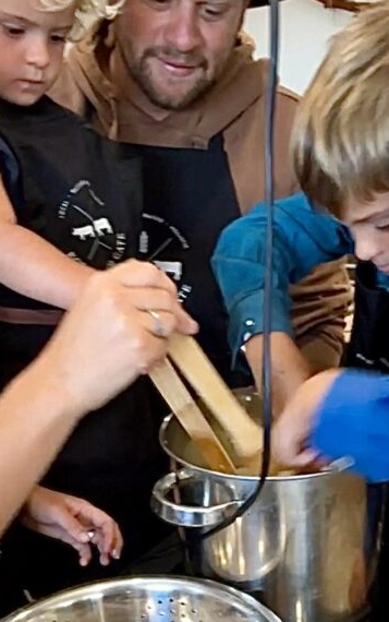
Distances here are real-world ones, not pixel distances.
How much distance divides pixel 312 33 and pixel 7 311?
369 cm

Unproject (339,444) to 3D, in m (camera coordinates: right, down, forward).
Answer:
(0.11, 0.10, 0.61)

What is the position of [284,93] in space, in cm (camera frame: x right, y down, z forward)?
(15, -34, 135)

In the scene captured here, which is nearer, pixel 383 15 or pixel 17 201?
pixel 383 15

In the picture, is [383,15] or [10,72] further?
[10,72]

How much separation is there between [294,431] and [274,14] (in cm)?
31

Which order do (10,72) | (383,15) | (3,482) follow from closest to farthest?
(3,482)
(383,15)
(10,72)

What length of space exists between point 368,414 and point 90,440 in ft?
1.72

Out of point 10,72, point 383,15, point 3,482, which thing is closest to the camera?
point 3,482

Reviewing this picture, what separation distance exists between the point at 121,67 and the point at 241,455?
0.75 meters

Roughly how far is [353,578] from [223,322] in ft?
1.88

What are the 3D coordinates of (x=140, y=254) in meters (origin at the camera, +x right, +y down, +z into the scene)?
(-0.07, -0.07, 1.16)

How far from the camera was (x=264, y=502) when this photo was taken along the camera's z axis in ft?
1.98

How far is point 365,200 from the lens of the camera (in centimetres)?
76

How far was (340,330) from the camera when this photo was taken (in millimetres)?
1239

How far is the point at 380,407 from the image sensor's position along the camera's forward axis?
61 cm

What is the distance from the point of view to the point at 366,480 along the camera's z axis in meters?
0.63

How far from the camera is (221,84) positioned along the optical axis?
1246 mm

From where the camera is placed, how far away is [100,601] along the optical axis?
627 mm

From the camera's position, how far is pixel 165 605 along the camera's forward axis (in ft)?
2.07

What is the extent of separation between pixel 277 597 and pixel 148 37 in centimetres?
80

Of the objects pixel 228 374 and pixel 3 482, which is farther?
pixel 228 374

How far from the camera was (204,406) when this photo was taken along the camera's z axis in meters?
0.68
